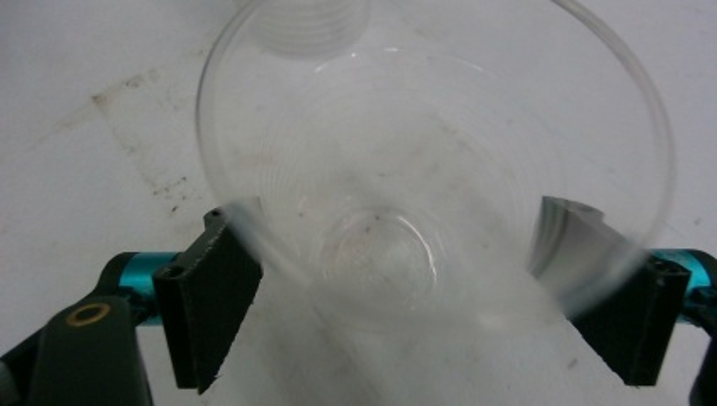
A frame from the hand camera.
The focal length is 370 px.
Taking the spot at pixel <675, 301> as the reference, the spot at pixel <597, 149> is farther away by 10.1 cm.
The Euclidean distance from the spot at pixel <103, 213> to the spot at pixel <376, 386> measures 12.1 cm.
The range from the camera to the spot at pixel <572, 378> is 12.5 cm.
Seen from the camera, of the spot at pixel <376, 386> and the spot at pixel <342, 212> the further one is the spot at pixel <342, 212>.
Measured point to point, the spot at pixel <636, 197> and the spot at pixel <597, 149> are 2.6 cm apart.
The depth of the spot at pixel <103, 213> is 14.3 cm.
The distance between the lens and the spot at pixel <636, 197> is 15.8 cm.
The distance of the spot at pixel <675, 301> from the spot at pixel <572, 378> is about 7.4 cm.
